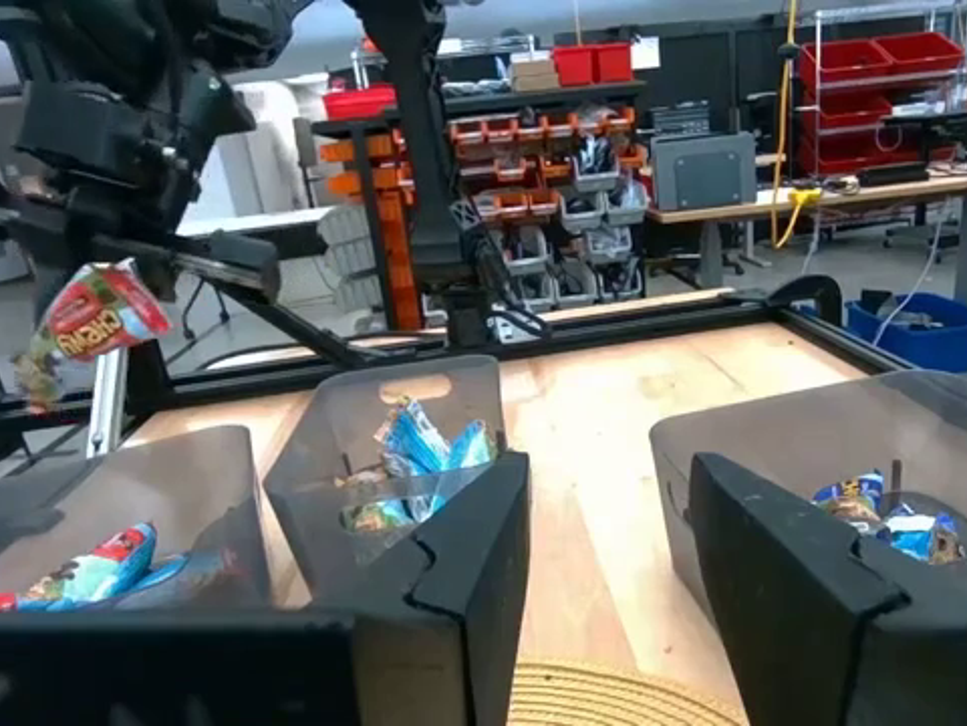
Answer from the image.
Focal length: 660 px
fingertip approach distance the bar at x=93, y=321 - 195 mm
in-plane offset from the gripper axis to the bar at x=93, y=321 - 224 mm to the left, 31 mm down
